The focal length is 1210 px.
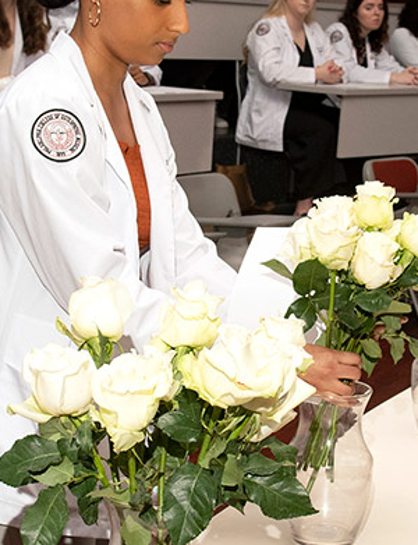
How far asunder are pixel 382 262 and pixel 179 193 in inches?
22.9

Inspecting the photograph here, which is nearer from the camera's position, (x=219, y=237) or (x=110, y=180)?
(x=110, y=180)

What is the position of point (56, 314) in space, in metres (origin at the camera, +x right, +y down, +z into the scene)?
(-0.18, 0.05, 1.45)

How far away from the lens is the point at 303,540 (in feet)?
4.18

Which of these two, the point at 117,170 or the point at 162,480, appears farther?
the point at 117,170

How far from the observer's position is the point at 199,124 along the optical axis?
15.7 ft

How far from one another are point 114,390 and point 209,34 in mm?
5951

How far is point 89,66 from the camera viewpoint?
1.55 meters

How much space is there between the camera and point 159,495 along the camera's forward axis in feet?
2.92

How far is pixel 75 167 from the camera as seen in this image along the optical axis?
1387 millimetres

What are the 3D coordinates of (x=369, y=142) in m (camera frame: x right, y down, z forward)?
(0.75, -0.60, 5.62)

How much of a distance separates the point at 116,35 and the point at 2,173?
0.79ft

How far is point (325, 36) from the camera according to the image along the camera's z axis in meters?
6.75

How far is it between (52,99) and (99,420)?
648 mm

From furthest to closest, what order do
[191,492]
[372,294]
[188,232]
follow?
1. [188,232]
2. [372,294]
3. [191,492]

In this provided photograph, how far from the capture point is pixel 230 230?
419cm

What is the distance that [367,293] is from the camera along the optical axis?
4.02 feet

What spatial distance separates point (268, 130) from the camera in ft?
20.4

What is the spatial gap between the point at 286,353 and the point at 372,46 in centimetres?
643

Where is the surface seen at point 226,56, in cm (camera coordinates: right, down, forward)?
(10, -121, 676)

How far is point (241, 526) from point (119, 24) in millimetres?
631

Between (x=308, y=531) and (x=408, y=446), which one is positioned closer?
(x=308, y=531)

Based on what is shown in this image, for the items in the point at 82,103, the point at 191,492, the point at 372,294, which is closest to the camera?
the point at 191,492
